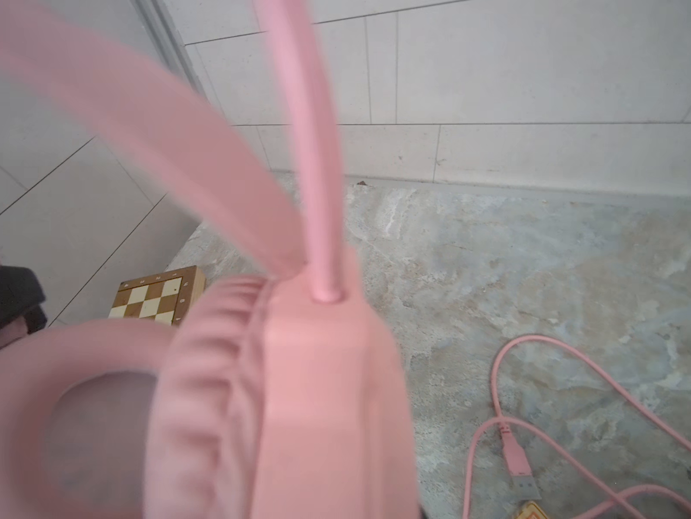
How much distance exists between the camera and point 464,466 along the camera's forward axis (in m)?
0.248

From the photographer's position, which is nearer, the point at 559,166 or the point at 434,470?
the point at 434,470

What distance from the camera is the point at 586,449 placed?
25.0 centimetres

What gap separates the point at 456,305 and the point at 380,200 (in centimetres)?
19.2

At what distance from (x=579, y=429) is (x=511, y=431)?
51 mm

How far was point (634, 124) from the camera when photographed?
0.373 metres

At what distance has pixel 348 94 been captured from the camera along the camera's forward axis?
1.437ft

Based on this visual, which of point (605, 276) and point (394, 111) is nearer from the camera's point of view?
point (605, 276)

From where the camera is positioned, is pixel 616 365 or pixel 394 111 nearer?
pixel 616 365

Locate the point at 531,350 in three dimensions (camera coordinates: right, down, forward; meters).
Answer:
(0.178, 0.084, 0.301)

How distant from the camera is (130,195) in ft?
1.412

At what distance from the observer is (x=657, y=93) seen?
1.148ft

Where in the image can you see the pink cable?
(588,361)

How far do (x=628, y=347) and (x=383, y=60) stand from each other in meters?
0.390

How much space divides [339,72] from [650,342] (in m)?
0.440

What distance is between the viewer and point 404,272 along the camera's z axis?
37.3cm

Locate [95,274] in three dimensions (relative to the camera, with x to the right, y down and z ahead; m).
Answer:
(-0.374, 0.020, 0.395)

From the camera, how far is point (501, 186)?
45.2 centimetres
